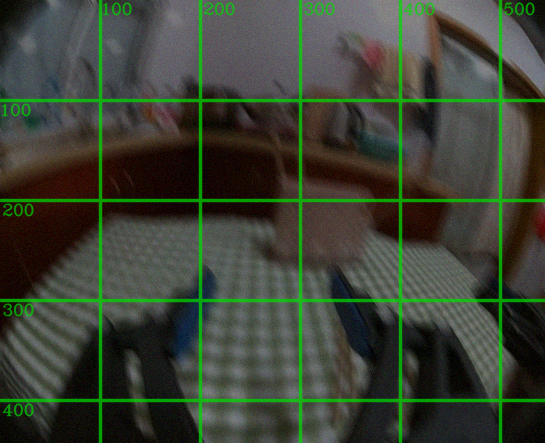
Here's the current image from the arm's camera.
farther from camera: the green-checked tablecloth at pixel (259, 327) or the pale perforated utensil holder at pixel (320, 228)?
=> The pale perforated utensil holder, by depth.
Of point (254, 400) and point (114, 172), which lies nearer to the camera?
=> It's point (254, 400).
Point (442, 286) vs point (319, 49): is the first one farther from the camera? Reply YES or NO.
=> NO.
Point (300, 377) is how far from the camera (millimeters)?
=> I'd estimate 182 millimetres.
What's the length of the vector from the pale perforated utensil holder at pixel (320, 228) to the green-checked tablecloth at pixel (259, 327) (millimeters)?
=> roughly 188 millimetres
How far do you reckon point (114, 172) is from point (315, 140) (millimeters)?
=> I'd say 1018 millimetres.
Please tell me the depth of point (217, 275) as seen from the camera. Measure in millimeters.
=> Its depth is about 325 millimetres.
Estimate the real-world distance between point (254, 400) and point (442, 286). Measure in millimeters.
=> About 460 millimetres apart.
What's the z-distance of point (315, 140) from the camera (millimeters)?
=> I'd say 1135 millimetres.
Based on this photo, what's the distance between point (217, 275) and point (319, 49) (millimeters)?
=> approx 1385 millimetres
